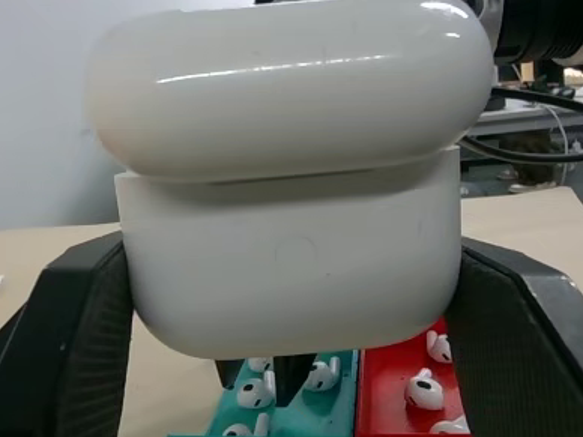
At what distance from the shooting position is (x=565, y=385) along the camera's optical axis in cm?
6.4

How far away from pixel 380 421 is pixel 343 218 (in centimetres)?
23.8

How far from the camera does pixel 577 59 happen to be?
279 mm

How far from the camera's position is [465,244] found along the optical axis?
3.71 inches

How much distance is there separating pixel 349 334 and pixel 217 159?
32 mm

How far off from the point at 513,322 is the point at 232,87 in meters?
0.045

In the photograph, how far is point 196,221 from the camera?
0.083 metres

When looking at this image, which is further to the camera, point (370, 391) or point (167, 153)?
point (370, 391)

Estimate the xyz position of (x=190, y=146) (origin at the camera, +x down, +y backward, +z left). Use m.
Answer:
(-0.009, -0.074, 0.013)

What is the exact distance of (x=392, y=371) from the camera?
33.7cm

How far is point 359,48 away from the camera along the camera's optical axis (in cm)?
7.4

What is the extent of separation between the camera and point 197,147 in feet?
0.243

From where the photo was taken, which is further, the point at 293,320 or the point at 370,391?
the point at 370,391

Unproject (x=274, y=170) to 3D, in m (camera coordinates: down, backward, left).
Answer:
(-0.006, -0.078, 0.002)

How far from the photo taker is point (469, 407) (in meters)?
0.087

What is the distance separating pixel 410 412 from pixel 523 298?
0.246 meters

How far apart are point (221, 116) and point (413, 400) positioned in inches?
10.02

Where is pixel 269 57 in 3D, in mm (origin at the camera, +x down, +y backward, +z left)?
(-20, -73, 3)

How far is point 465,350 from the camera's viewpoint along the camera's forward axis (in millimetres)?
90

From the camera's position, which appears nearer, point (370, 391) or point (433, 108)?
point (433, 108)

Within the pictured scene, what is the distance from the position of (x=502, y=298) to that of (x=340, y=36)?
1.57 inches
